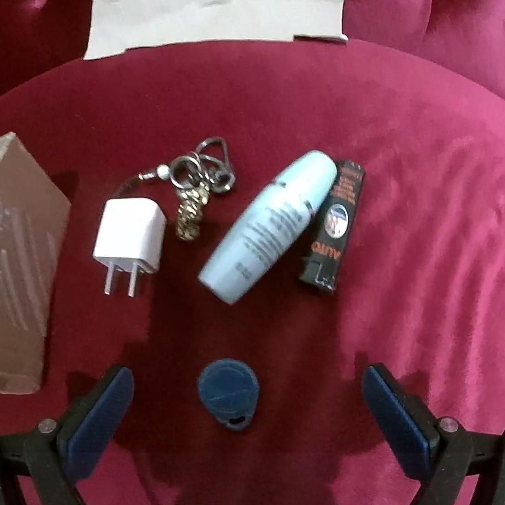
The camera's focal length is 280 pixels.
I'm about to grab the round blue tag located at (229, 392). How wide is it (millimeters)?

30 millimeters

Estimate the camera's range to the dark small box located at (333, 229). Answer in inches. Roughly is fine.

5 inches

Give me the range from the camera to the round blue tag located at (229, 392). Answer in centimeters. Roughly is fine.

11 centimeters

